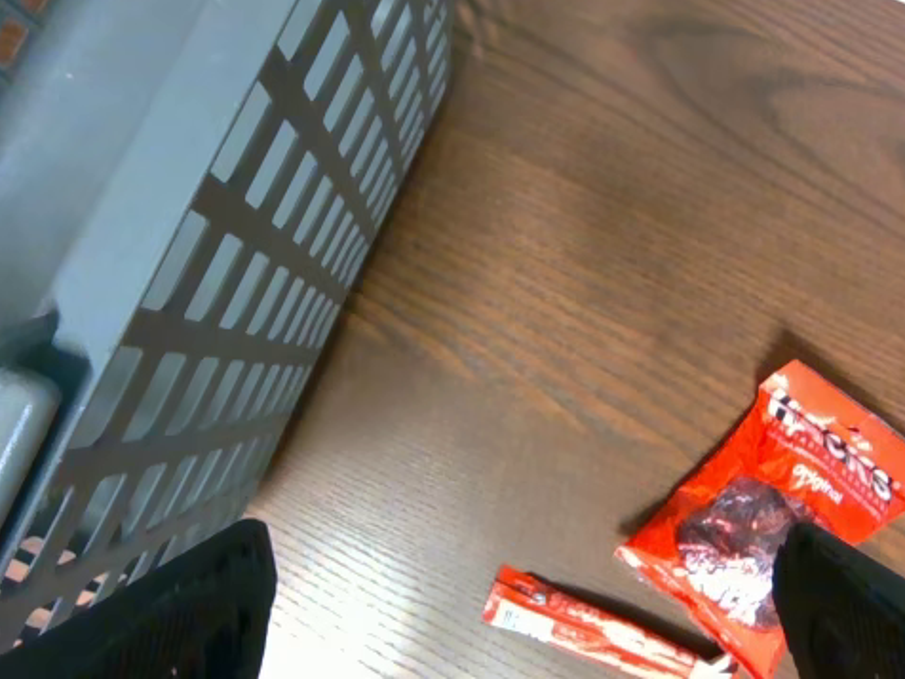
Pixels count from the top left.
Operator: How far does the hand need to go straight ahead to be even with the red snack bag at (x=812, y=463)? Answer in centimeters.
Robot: It's 20.9 centimeters.
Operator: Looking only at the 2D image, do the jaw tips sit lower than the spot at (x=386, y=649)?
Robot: No.
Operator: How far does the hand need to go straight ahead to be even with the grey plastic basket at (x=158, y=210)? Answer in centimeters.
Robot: It's 4.7 centimeters.
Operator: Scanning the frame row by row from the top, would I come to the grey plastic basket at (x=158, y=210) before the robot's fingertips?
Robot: Yes.
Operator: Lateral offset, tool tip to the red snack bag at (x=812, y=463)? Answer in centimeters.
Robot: It comes to 16.5 centimeters right.
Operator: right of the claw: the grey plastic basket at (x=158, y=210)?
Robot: no
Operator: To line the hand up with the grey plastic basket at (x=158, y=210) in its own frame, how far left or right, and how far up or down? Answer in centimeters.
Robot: Move 6.9 centimeters left and 4.2 centimeters up.
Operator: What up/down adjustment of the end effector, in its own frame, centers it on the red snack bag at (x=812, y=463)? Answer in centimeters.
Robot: Shift 14.4 centimeters down.
